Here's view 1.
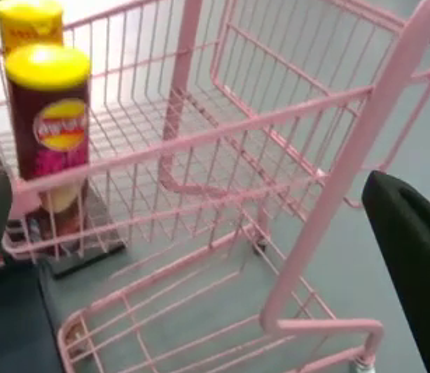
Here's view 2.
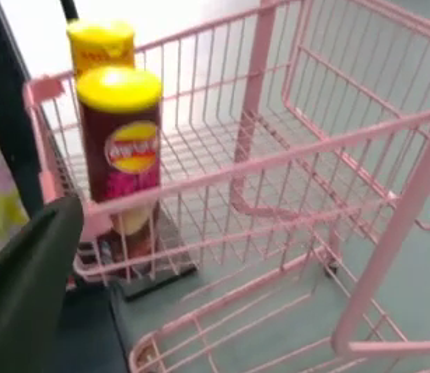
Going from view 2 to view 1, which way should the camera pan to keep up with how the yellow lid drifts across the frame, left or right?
left

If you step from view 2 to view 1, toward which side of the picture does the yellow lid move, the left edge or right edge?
left edge

